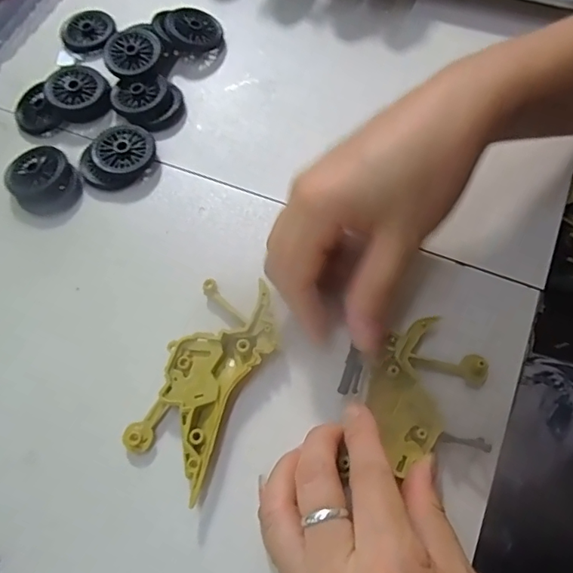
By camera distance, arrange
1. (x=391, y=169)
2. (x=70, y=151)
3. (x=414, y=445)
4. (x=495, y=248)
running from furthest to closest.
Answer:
(x=70, y=151)
(x=495, y=248)
(x=414, y=445)
(x=391, y=169)

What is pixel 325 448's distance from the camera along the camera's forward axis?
0.200 meters

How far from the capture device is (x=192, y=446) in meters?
0.230

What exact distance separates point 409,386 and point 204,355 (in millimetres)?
100

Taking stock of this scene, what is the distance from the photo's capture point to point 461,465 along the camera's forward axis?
22.9 cm

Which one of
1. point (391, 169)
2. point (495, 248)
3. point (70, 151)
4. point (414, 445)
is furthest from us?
point (70, 151)

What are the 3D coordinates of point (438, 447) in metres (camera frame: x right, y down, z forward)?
(0.070, 0.074, 0.231)

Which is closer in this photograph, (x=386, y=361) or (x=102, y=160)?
(x=386, y=361)

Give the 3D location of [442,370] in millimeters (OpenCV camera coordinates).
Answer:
(77, 41, 244)

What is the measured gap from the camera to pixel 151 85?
12.53 inches

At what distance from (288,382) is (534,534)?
0.283 metres

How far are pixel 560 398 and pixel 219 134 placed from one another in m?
0.308

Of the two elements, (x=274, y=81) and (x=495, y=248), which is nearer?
(x=495, y=248)

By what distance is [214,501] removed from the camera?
0.232 metres

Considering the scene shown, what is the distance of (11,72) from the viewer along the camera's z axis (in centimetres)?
34.8

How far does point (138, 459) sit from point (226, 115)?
212mm

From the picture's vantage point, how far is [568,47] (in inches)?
8.51

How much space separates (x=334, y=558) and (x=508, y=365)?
0.134m

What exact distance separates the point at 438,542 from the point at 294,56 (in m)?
0.293

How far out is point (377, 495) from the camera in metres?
0.184

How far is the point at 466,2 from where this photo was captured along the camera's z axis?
33.8cm

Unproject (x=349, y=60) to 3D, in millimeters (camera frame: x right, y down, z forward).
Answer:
(42, -150, 329)

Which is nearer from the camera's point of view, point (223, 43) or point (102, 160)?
point (102, 160)
